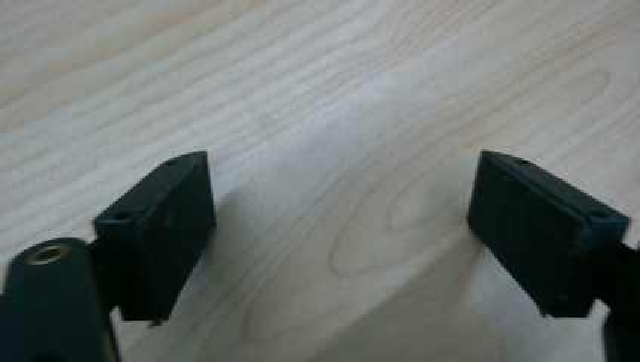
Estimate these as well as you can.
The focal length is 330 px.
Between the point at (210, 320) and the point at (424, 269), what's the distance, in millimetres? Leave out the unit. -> 63
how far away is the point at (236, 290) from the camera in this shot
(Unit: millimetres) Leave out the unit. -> 94
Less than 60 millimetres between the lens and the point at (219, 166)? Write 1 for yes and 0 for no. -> 0
